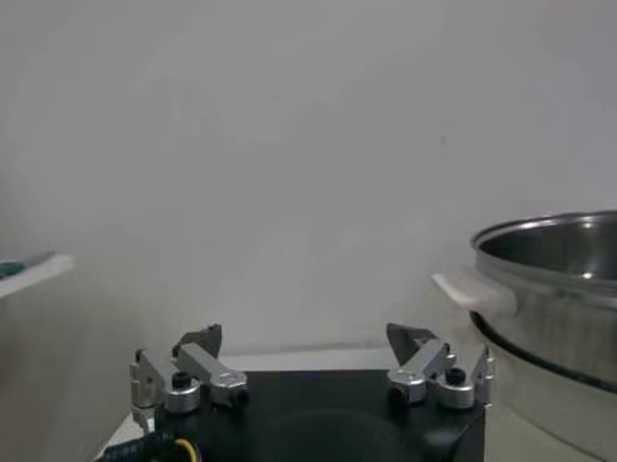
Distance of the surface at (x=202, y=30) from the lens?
Along the camera's viewing axis, the surface at (x=202, y=30) is 63.0cm out.

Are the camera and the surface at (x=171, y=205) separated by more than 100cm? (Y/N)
N

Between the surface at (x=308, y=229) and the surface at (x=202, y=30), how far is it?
Measured in 3D, the distance from the surface at (x=202, y=30) to the surface at (x=308, y=229) is 35.0cm.

